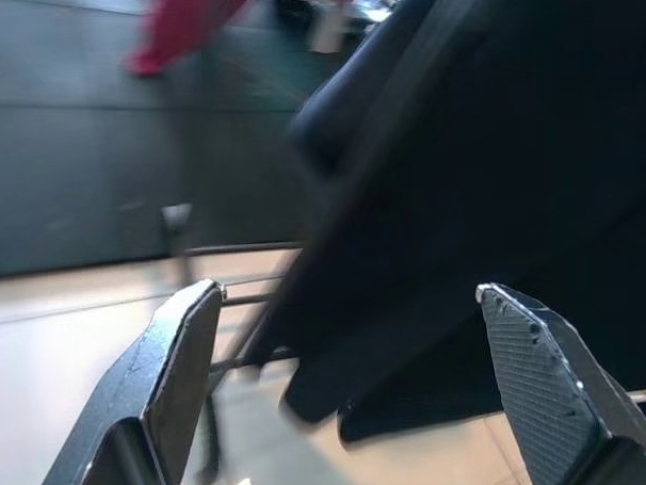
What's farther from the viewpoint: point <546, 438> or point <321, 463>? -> point <321, 463>
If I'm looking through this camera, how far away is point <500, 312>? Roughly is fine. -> 0.10 metres
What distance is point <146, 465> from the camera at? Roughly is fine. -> 0.07 metres
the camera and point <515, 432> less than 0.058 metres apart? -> no
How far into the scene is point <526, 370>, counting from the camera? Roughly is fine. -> 0.09 metres
